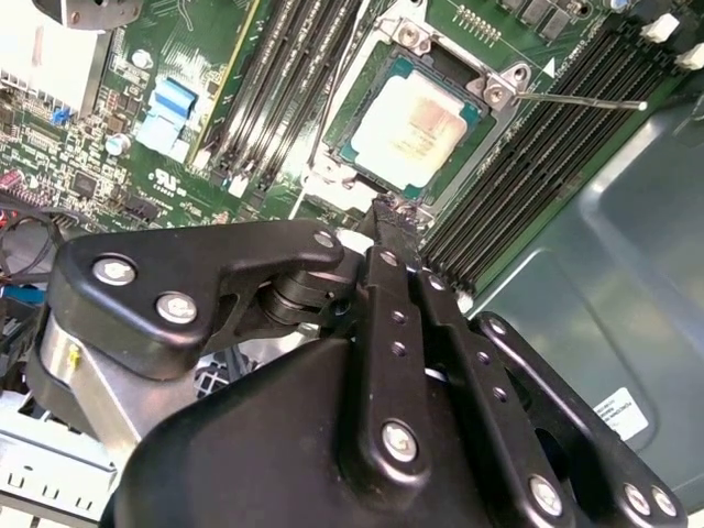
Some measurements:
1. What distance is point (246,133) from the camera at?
about 20.8 centimetres
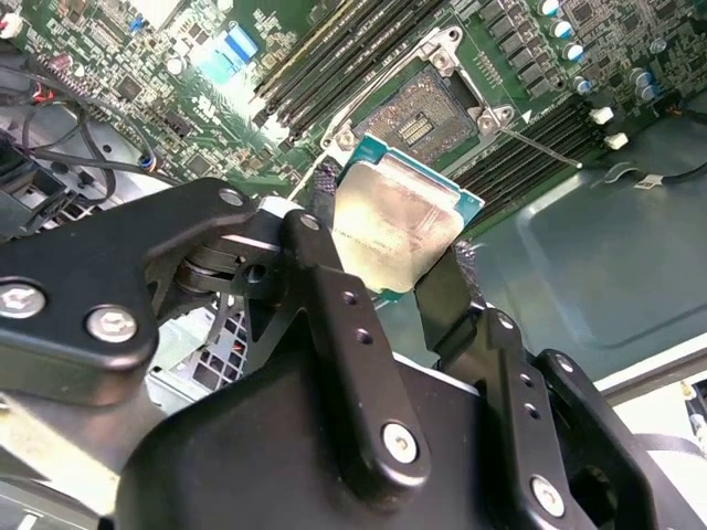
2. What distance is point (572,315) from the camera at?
about 21.7 centimetres
